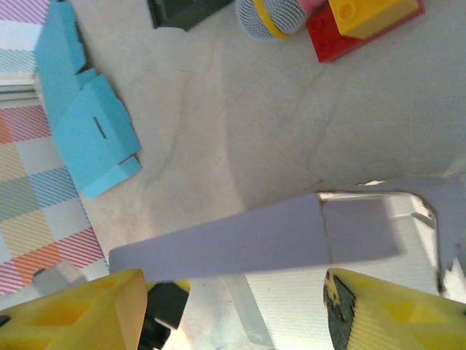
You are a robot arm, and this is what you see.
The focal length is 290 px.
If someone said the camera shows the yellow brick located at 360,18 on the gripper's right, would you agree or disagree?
agree

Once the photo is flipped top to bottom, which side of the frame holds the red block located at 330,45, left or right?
right

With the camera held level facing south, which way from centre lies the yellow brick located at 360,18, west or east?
west

